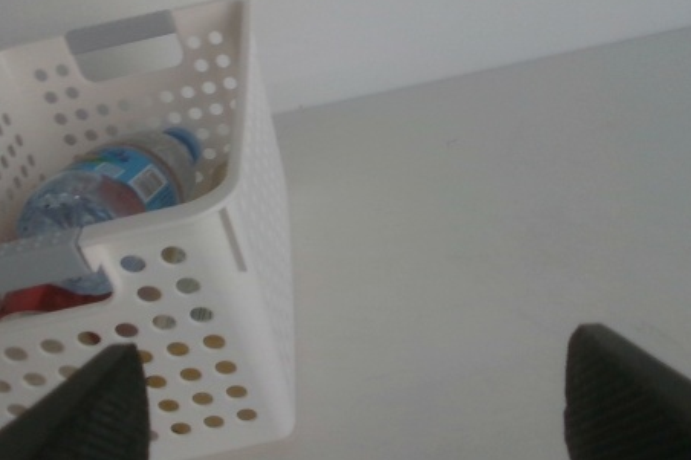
Is the bottle at x=132, y=178 left or right of the robot hand?
=> Left
Teleop check — nudging the hand 6 inches forward, would it still be short of the bottle at x=132, y=178?
=> Yes
